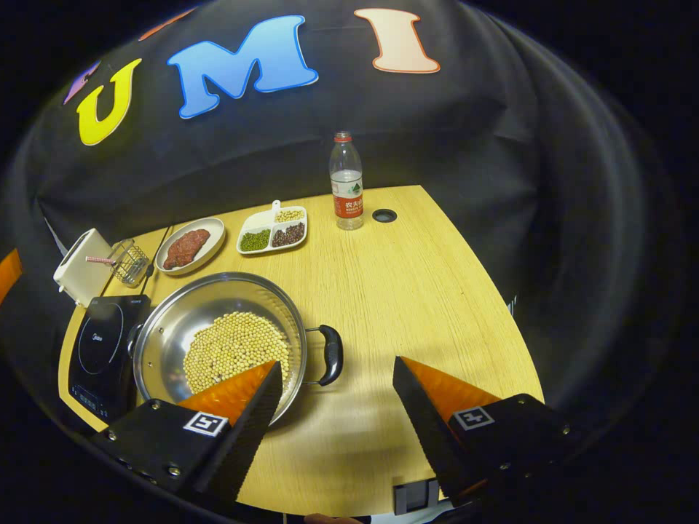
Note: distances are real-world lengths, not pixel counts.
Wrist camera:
I want to know how far the point at (342, 181) is from the point at (264, 255).
That's roughly 227 mm.
Range to the point at (210, 380)?
It's roughly 251 mm from the lens.
what is distance of the pale wooden counter at (418, 291) to the camera
The depth is 354 mm.
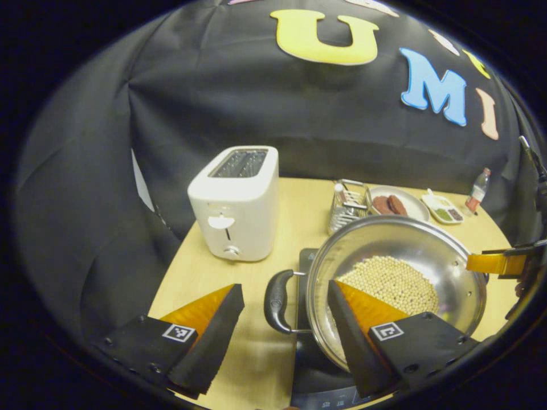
I want to know how far the table at (214, 273) is from the point at (296, 142).
That's roughly 487 mm.
Range to the point at (198, 169)?
It's roughly 646 mm from the lens.
what is distance of the table at (214, 273) to the camera
The depth is 335 mm.
